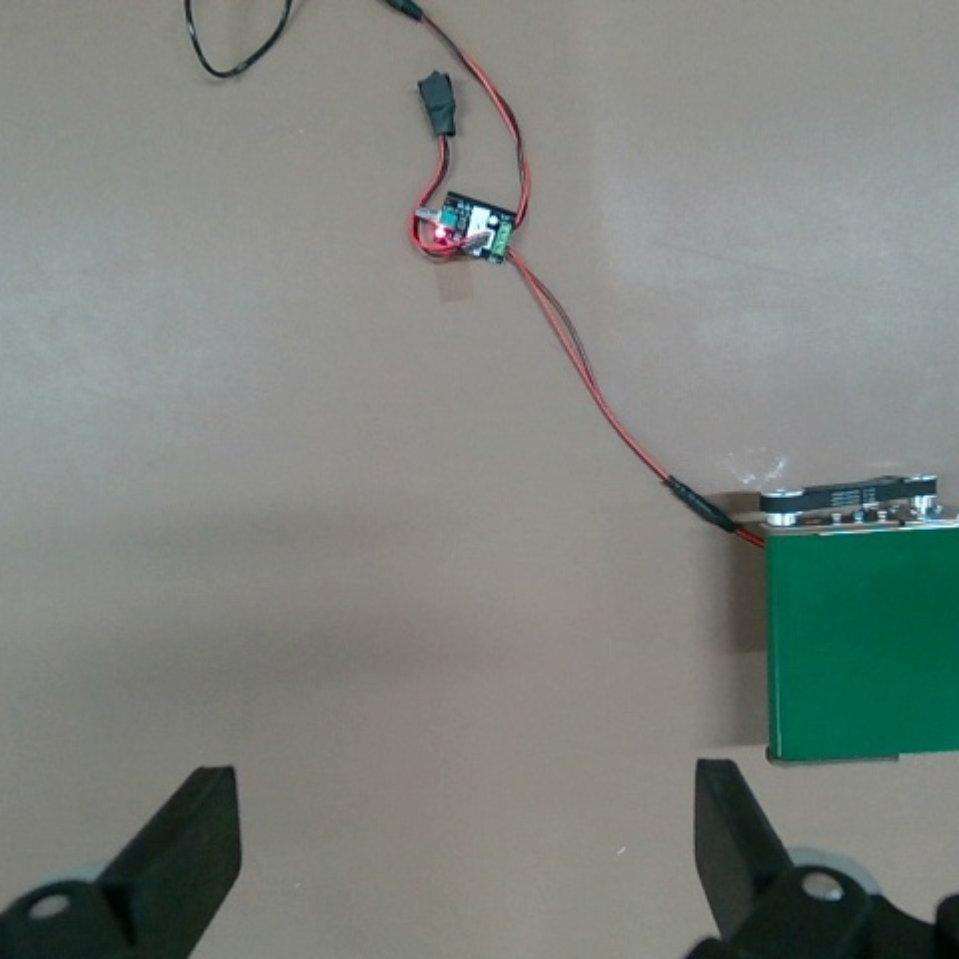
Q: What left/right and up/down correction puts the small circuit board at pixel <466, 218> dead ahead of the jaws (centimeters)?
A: Left by 2.6 centimeters, up by 20.9 centimeters.
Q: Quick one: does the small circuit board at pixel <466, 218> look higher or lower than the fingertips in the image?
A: Higher.
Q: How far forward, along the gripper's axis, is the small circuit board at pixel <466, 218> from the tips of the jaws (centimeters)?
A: Around 36.6 centimeters.
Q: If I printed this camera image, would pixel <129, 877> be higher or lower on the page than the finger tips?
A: Lower.
